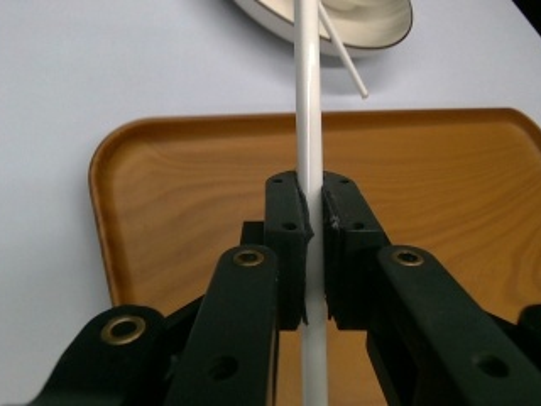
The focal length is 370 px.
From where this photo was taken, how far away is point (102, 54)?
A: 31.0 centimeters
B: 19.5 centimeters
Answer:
B: 19.5 centimeters
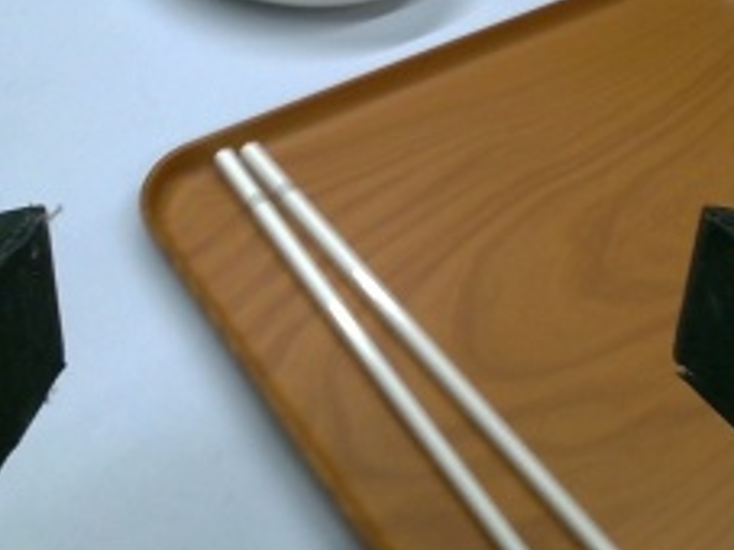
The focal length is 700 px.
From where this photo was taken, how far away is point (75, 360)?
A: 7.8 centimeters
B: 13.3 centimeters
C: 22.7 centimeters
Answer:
C: 22.7 centimeters
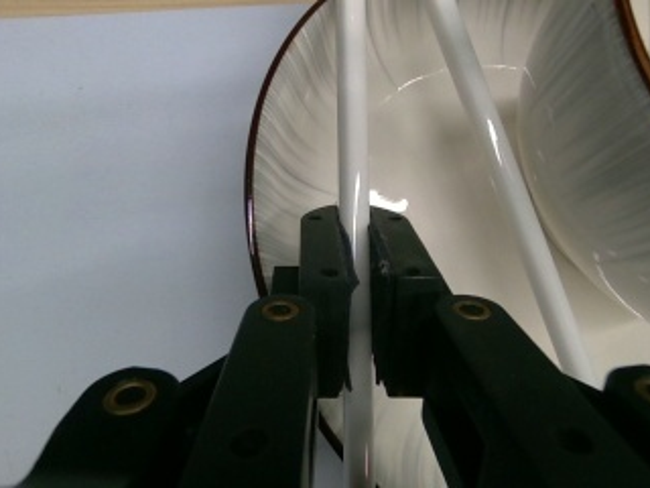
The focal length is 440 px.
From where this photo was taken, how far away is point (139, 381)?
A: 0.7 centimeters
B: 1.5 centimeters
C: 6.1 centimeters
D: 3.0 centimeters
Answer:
C: 6.1 centimeters
